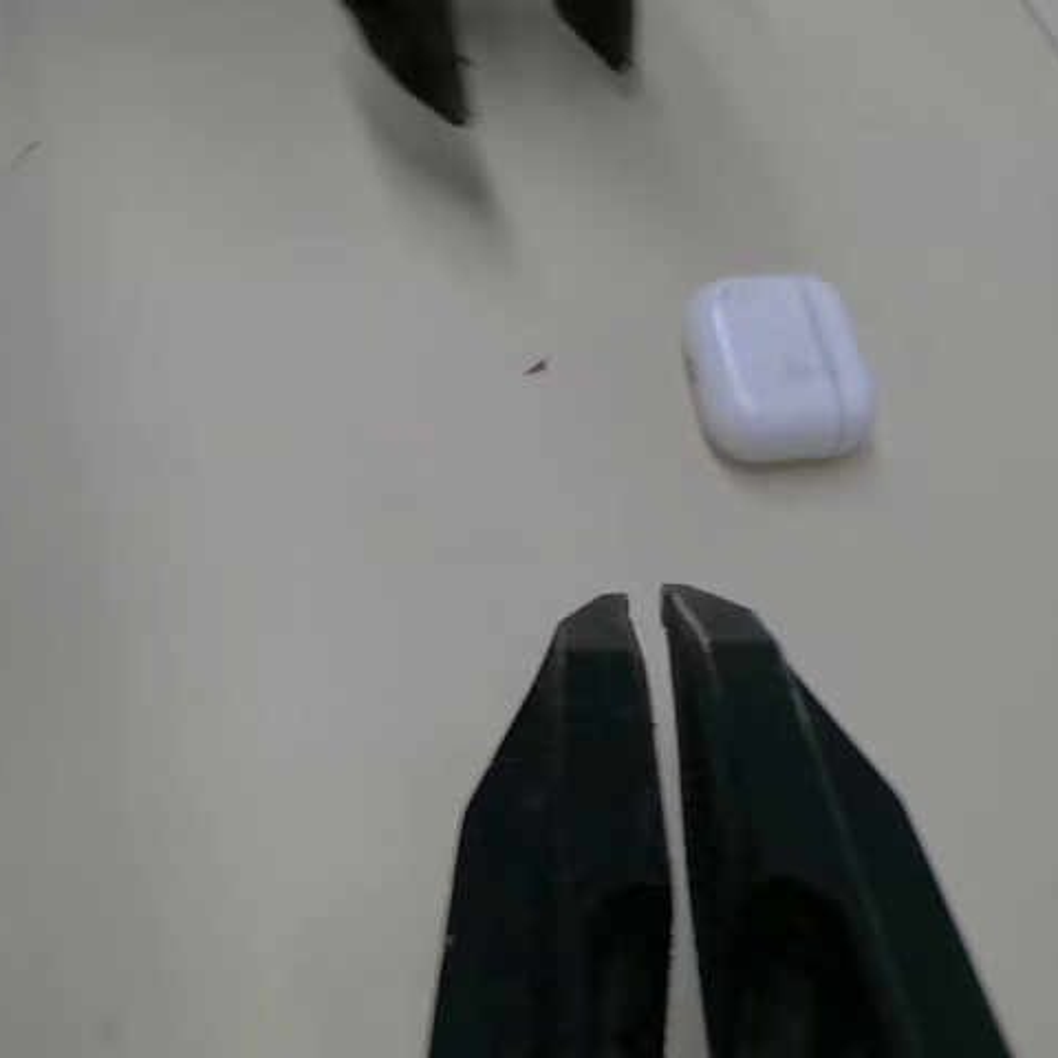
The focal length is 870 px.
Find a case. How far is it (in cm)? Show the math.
Position in the image: (774, 366)
Endpoints: (691, 379), (862, 358)
Size in the image = √((862 − 691)² + (379 − 358)²) = 172 px
Real size ≈ 4.2 cm
Distance from the camera = focal length × real size ÷ size in the image = 870 × 4.2 ÷ 172 = 21.2 cm
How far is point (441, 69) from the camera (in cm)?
21.7
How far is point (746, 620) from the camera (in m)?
0.08
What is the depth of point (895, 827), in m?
0.07
